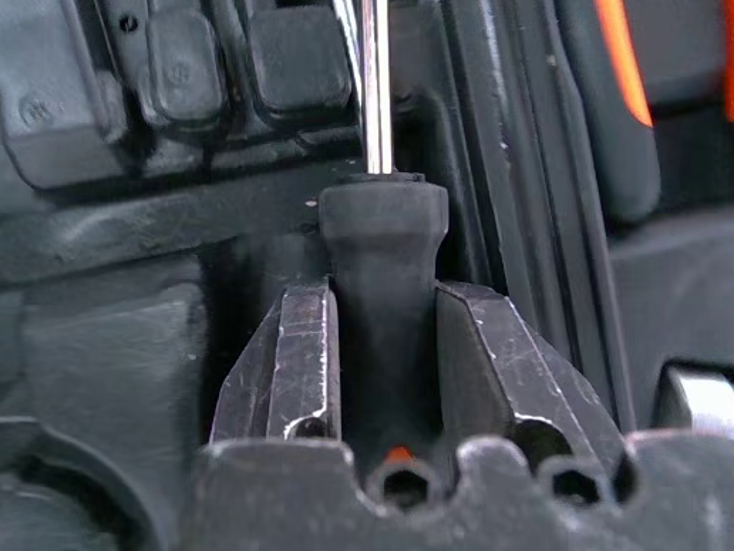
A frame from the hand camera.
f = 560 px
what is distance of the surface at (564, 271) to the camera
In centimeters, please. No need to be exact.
11 cm.
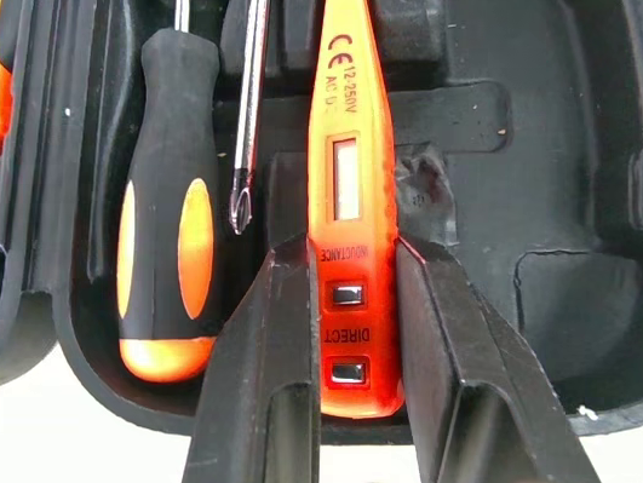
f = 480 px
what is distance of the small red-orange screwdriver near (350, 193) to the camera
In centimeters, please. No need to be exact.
9 cm.
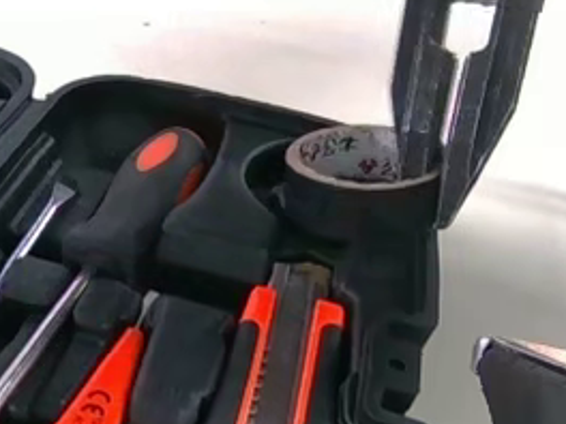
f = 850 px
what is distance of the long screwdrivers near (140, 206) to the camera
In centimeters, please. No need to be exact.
26 cm.
